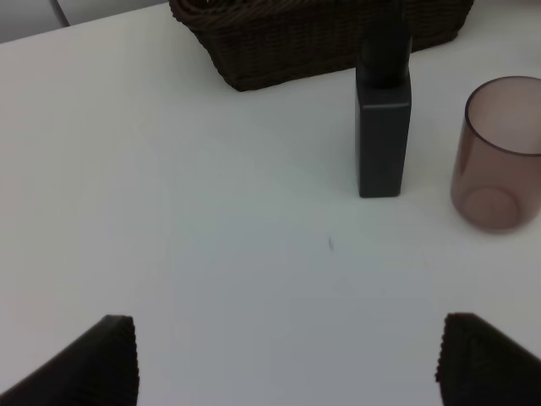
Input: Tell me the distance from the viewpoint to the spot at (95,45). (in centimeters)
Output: 58.3
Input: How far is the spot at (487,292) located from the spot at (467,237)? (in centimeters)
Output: 4.6
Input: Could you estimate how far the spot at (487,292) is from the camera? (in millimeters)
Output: 368
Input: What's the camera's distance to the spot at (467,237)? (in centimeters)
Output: 39.5
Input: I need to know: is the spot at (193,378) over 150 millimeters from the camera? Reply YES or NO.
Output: YES.
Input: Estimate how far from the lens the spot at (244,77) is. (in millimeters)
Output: 498
